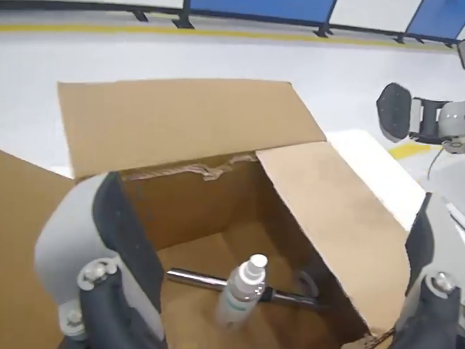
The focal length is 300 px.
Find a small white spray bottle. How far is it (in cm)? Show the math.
Location: (242, 291)
Edges: (226, 281), (262, 297)
Size in pixels = √((262 − 226)² + (297 − 281)²) = 39 px
Actual size ≈ 4.1 cm
Depth = focal length × actual size ÷ size in pixels = 300 × 4.1 ÷ 39 = 31.5 cm
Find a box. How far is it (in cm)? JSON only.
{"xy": [179, 125], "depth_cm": 34.1}
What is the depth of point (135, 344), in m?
0.068
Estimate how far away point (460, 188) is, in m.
1.853
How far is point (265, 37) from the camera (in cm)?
256.8
